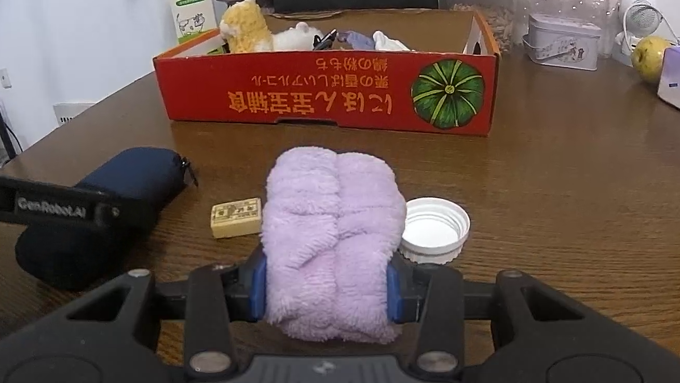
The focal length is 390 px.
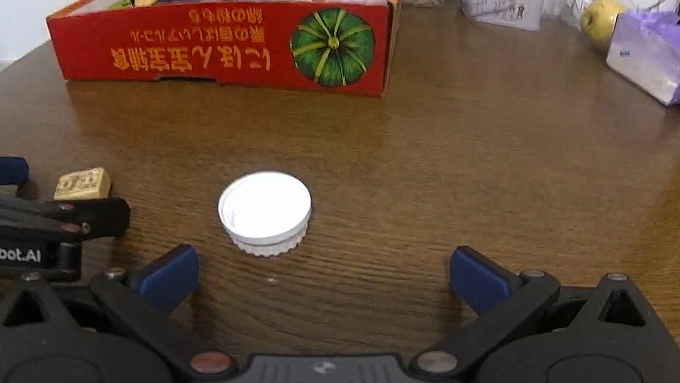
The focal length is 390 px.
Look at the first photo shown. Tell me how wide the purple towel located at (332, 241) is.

Approximately 44 mm.

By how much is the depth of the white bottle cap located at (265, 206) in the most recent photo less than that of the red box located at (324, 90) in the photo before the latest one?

154 mm.

